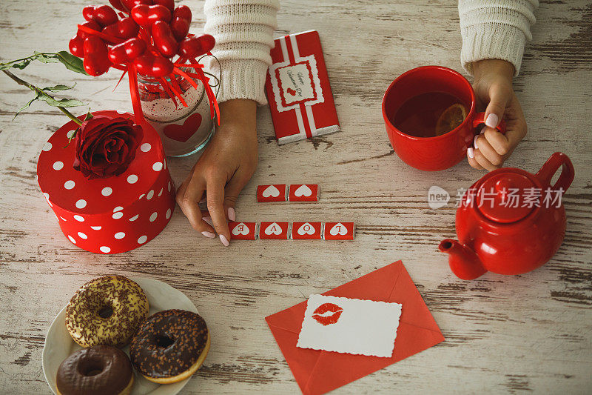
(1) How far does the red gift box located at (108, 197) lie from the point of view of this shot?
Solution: Approximately 34.7 inches.
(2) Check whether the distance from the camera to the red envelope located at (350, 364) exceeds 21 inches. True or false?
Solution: True.
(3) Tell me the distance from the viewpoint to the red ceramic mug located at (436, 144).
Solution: Approximately 34.3 inches.
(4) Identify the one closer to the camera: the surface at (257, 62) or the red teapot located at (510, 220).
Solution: The red teapot located at (510, 220).
